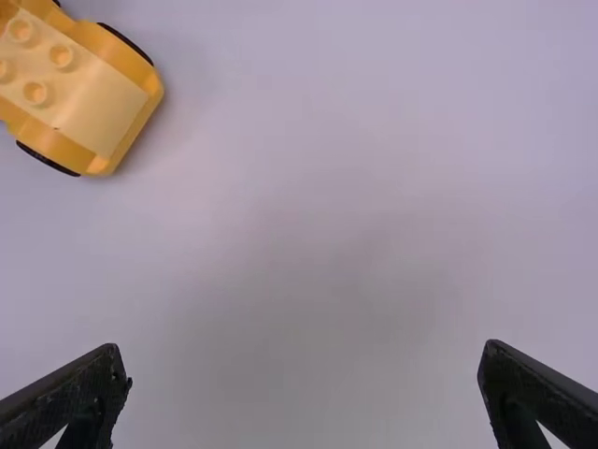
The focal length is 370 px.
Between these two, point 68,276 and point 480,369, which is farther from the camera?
point 68,276

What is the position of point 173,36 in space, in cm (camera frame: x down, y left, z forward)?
(-9.1, 6.0, 17.2)

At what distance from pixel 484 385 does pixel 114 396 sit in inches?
3.69

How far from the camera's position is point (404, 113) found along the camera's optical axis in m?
0.181

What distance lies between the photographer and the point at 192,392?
0.173 m

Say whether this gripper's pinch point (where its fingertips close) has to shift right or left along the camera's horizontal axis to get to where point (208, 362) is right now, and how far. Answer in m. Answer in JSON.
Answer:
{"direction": "left", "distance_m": 0.044}

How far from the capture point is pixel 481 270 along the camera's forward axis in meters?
0.185

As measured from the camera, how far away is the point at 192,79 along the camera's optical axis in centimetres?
17.3

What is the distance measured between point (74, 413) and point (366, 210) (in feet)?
0.458

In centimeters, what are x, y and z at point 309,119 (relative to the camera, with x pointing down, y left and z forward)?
(-5.3, -0.5, 17.7)

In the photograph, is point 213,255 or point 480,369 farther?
point 213,255

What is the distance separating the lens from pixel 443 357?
183mm

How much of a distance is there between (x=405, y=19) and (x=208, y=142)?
0.115m

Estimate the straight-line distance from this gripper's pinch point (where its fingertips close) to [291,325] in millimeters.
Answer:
83

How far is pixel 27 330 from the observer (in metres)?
0.167

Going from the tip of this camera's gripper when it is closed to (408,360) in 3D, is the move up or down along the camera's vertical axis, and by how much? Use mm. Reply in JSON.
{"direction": "down", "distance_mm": 31}

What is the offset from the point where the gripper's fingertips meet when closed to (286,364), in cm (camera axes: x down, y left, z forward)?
(3.1, 0.7, 8.2)

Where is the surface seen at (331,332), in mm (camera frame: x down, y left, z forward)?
(50, -15, 178)

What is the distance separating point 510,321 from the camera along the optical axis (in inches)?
7.33

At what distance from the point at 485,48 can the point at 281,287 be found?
15.8 centimetres

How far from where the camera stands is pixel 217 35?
17.3cm

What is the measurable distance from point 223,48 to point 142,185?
7.6 centimetres

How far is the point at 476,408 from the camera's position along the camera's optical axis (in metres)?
0.185

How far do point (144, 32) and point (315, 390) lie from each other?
0.621 feet

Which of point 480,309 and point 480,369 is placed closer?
point 480,369
